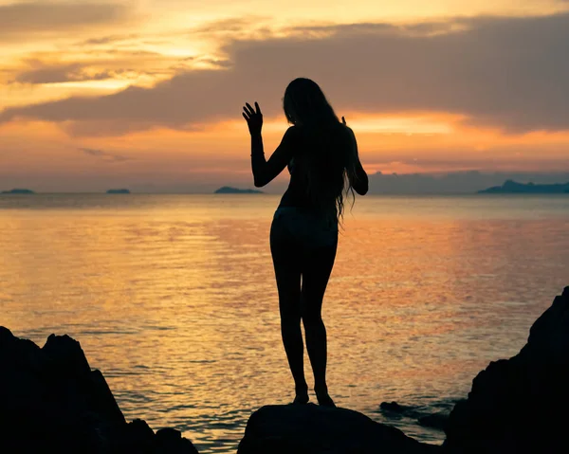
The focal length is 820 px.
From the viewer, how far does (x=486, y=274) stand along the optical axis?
5316cm

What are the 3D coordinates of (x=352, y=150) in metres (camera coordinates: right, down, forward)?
(0.60, -0.68, 7.31)

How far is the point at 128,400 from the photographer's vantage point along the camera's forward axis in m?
22.6

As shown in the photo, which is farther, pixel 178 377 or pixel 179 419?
pixel 178 377

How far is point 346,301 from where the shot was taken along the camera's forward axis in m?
39.8

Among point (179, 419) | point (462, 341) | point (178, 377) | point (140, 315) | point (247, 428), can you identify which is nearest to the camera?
point (247, 428)

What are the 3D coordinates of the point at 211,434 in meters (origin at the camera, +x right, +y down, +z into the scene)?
(-1.76, 4.97, 19.67)

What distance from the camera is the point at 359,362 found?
27.3 m

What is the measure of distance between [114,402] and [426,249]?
6643 centimetres

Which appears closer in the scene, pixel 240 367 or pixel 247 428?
pixel 247 428

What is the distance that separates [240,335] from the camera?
3139cm

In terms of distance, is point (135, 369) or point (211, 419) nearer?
point (211, 419)

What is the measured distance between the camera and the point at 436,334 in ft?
105

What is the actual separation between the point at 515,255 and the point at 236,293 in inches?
1263

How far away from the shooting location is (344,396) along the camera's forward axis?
76.8 ft

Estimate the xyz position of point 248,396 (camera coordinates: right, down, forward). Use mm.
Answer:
(-994, 4743, 22984)

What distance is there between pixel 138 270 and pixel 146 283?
7492 mm

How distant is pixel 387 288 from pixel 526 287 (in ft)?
25.6

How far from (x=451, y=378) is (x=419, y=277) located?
86.3ft

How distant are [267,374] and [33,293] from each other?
68.4 feet

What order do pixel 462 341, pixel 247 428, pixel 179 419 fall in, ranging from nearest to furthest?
pixel 247 428, pixel 179 419, pixel 462 341

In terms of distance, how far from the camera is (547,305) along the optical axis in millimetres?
38656

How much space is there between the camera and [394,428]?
24.4 feet
